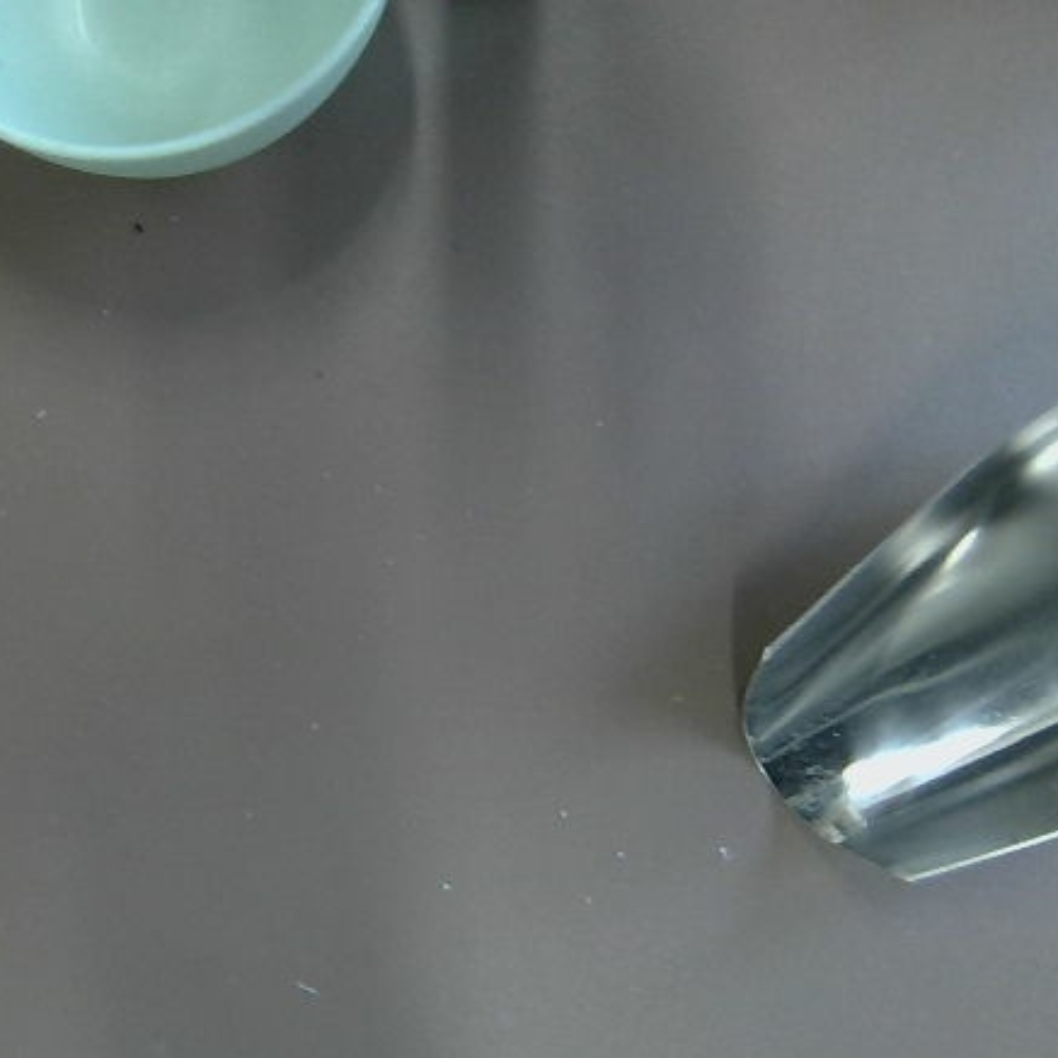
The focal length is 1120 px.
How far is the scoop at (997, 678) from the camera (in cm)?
28.2
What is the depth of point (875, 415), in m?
0.30
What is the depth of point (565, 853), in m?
0.30
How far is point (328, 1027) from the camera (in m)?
0.31
